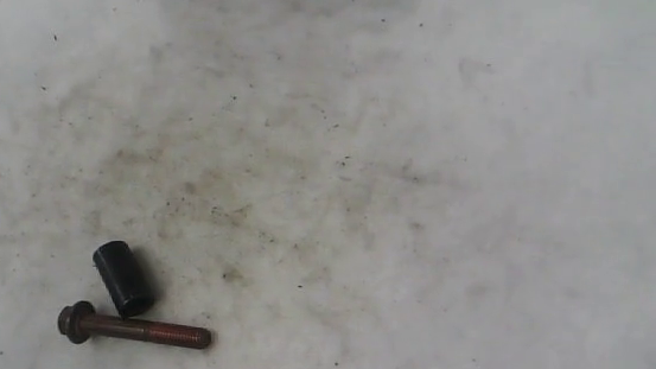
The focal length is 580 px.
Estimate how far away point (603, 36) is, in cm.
23.3
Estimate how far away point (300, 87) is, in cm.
27.8
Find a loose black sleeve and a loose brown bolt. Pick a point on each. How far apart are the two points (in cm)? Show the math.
Loose black sleeve: pixel (121, 277), depth ~ 27.1 cm
Loose brown bolt: pixel (133, 330), depth ~ 26.6 cm
Gap across the image ~ 2.5 cm
Depth gap = 27.1 - 26.6 = 0.5 cm
Straight-line distance = sqrt(gap across the image**2 + depth gap**2) = sqrt(2.5**2 + 0.5**2) = 2.5 cm
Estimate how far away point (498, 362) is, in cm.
21.7
